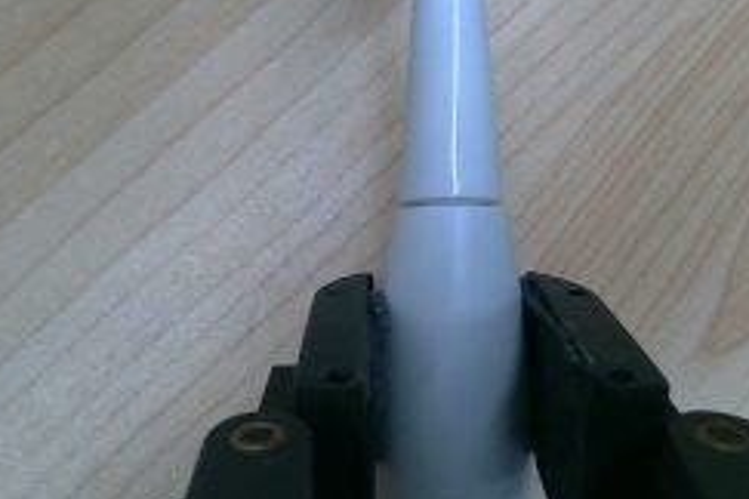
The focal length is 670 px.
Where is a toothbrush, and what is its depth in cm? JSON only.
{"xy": [451, 328], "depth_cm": 9.0}
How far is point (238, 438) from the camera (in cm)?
7.1
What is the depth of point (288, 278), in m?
0.124
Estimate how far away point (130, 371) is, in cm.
12.0
